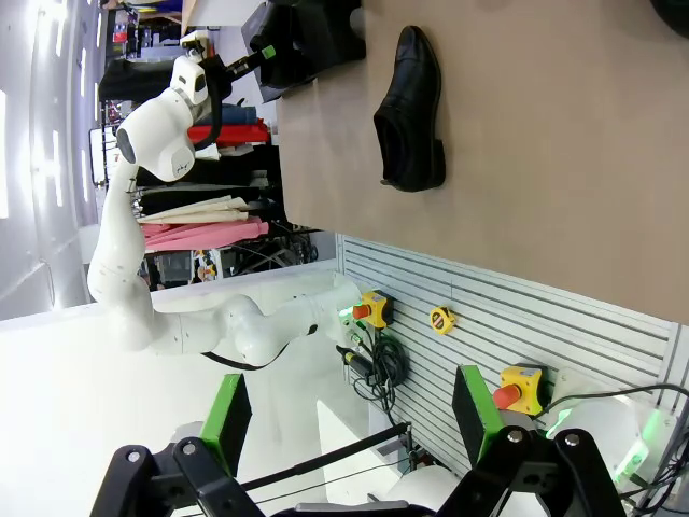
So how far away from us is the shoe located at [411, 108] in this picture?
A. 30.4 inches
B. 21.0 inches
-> B.
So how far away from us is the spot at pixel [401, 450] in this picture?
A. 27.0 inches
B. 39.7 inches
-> B.
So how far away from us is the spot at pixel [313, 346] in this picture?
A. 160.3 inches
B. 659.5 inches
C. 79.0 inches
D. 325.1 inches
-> C.
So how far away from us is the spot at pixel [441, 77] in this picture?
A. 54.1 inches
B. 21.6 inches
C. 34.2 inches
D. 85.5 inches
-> B.
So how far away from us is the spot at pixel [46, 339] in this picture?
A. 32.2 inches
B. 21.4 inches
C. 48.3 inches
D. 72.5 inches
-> C.
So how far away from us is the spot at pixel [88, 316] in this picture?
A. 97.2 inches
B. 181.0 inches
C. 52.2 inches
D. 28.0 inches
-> C.
